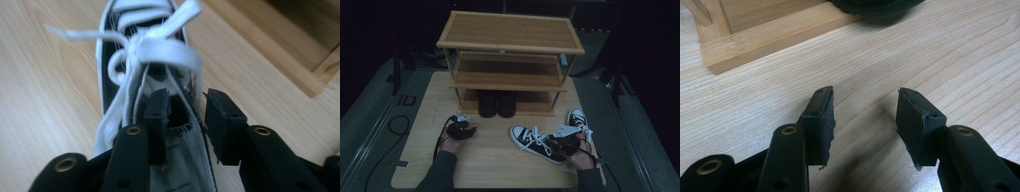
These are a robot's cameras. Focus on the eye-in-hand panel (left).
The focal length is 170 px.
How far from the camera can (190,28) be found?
0.726ft

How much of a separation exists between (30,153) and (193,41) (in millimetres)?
197

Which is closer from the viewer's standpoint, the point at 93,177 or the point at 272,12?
the point at 93,177

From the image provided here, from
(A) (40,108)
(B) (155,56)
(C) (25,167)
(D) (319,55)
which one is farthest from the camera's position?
(D) (319,55)

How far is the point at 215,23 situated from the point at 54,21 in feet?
0.645

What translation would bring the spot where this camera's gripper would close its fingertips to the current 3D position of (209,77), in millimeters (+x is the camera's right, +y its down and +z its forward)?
(35, -27, 83)

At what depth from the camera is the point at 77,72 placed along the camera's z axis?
0.179 meters

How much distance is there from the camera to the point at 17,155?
143 mm

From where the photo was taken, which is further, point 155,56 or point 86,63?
point 86,63

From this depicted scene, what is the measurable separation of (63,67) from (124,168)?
0.167 meters

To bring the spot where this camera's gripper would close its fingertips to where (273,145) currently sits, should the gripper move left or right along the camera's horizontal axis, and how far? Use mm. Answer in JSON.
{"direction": "right", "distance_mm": 29}

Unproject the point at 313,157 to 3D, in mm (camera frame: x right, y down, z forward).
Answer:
(143, 62, 172)

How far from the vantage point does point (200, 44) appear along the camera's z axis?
8.40 inches

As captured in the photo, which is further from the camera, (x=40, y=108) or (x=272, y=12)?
(x=272, y=12)

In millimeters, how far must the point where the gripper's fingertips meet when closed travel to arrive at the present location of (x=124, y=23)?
95

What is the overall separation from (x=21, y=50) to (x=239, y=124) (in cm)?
22.2

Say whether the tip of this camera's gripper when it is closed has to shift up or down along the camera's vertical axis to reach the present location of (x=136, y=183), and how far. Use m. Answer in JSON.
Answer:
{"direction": "down", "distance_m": 0.018}

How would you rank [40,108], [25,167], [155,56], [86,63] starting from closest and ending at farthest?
[155,56], [25,167], [40,108], [86,63]

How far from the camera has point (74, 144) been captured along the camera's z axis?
5.95 inches

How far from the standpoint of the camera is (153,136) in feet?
0.248

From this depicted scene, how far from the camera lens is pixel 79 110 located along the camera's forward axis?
0.163 metres

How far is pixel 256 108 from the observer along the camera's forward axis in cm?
18.7

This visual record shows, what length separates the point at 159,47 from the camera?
96 millimetres

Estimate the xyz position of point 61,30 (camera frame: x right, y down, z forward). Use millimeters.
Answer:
(-123, -75, 197)

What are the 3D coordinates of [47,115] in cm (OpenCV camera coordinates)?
(-11.1, 1.8, 15.8)

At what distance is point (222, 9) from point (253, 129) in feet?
0.702

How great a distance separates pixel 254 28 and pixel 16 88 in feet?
0.900
